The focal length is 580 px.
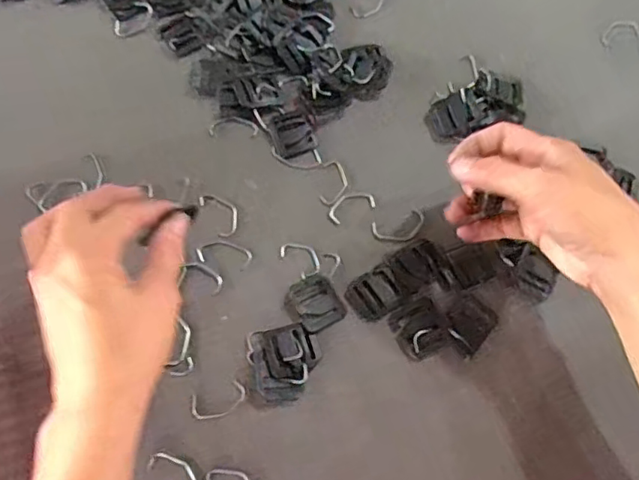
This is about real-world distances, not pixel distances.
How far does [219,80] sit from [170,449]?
0.879 ft

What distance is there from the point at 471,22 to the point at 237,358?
332 millimetres

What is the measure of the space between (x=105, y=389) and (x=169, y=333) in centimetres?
4.5

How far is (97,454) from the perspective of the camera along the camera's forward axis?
255mm

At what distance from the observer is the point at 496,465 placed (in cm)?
36.2

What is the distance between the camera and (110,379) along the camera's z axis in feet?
0.88

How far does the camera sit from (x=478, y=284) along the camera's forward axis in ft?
1.30

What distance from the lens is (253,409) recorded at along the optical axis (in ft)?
1.20

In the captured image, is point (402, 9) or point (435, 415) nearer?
point (435, 415)

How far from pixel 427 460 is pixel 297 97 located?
271 mm

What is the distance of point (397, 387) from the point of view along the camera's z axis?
1.227 feet

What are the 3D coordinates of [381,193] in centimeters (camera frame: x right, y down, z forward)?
(4.4, -3.3, 42.0)

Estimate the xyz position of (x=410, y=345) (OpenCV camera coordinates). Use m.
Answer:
(0.059, 0.069, 0.380)

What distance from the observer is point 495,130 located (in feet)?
1.20

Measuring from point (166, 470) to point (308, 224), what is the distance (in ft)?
0.60

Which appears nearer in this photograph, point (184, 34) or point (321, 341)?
point (321, 341)

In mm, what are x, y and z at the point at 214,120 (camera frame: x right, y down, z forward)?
(-79, -90, 440)

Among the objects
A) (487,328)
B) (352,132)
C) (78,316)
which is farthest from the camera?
(352,132)

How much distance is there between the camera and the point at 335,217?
0.41m

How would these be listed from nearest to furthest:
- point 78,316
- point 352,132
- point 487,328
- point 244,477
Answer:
point 78,316 < point 244,477 < point 487,328 < point 352,132

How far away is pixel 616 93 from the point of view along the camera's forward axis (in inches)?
18.99

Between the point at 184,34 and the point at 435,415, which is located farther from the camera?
the point at 184,34

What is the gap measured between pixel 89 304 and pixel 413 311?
20.5 centimetres
